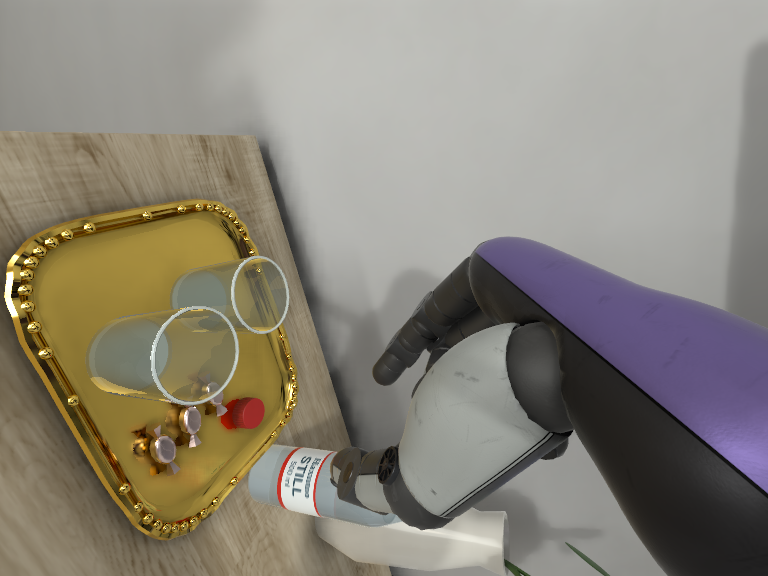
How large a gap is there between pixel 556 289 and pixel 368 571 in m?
0.698

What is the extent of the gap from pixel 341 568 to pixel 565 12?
750 mm

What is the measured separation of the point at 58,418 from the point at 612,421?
33.0cm

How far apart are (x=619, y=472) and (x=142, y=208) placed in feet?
1.145

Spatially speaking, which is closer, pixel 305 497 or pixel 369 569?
pixel 305 497

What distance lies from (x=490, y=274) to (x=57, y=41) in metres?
0.747

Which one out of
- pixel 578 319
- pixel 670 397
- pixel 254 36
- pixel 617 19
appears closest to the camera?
pixel 670 397

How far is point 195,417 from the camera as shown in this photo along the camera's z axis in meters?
0.321

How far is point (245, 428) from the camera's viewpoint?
1.231ft

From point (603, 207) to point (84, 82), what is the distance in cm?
74.6

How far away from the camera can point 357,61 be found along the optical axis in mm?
388

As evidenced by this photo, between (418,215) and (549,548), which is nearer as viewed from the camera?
(418,215)

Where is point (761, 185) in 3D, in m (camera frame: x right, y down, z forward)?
(0.332, -0.090, 0.307)

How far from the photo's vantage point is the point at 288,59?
1.360ft

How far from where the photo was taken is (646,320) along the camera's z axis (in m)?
0.095

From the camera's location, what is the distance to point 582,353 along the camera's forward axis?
0.102 meters

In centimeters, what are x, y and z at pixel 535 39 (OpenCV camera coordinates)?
(14.1, -23.2, 32.6)

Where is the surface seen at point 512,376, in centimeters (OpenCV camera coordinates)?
(4.4, 3.0, 12.0)

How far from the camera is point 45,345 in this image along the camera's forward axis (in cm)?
23.7

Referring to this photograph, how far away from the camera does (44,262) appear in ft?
0.790

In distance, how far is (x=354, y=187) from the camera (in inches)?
17.47

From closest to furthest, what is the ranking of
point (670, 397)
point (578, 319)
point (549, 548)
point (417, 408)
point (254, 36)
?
1. point (670, 397)
2. point (578, 319)
3. point (417, 408)
4. point (254, 36)
5. point (549, 548)

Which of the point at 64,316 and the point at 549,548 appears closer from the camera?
the point at 64,316
